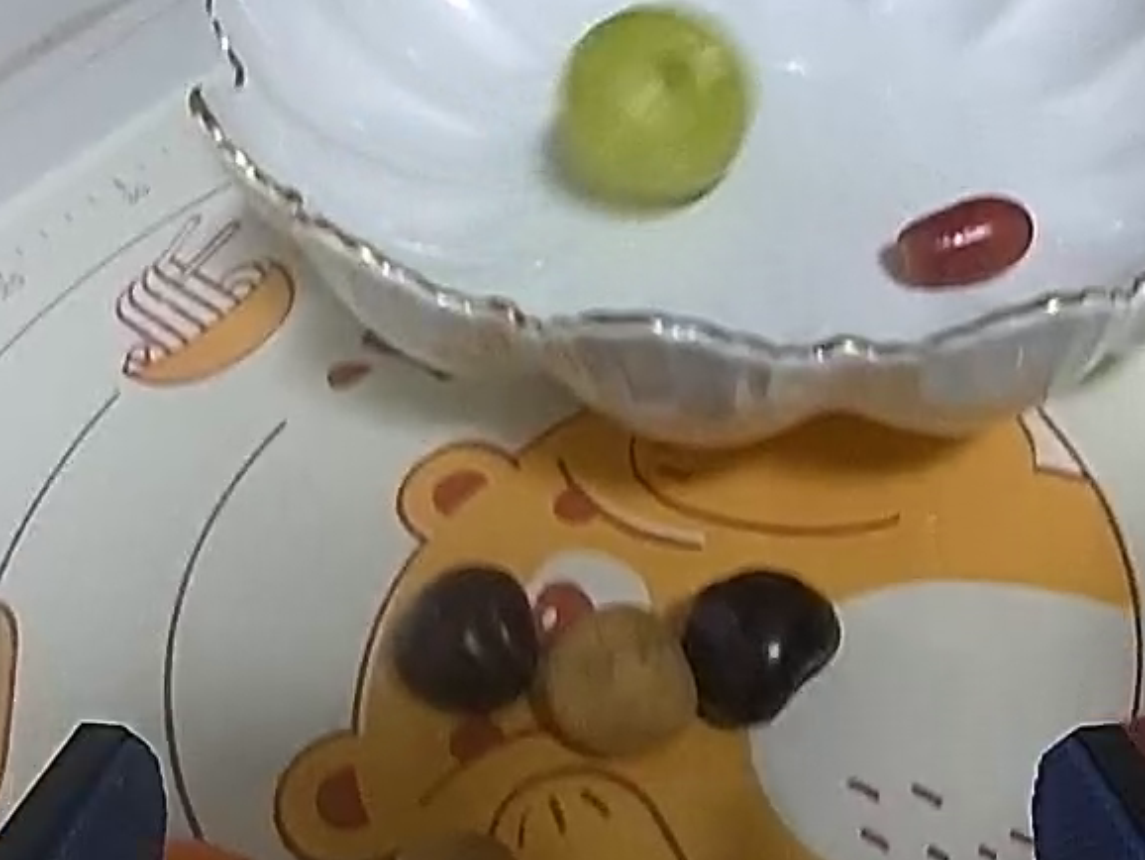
Were the small red fruit at <967, 240> exchanged with an item placed at the very middle of the picture, in which direction, right or left, would the item be carried? -> right
To move the view from the small red fruit at <967, 240> over to the green fruit at <652, 106>, should the frame pan right or left? -> left
